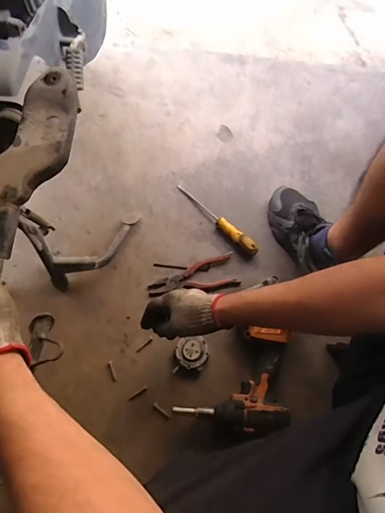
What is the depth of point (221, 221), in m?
0.804
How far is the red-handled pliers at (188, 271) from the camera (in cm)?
77.8
